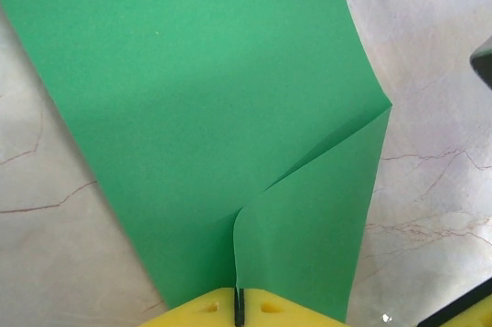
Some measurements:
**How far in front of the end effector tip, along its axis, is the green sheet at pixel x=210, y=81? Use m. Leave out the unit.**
0.026

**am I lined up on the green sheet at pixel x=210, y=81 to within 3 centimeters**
No

